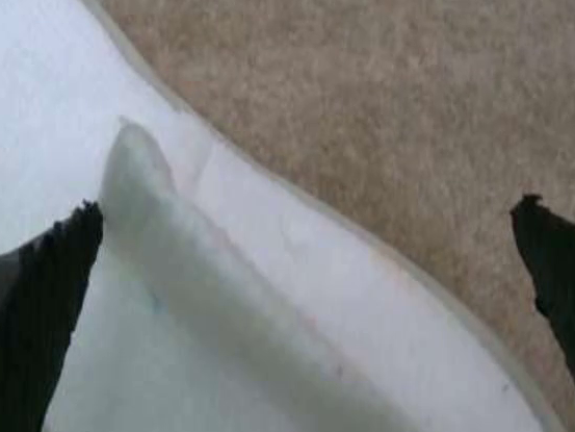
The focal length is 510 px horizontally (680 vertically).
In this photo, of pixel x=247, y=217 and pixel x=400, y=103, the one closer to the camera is pixel x=247, y=217.
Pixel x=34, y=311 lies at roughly 3.6 in from the camera.
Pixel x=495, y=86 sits 10.3 in from the camera.
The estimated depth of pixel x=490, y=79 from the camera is 10.4 in.
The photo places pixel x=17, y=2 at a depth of 7.9 in.
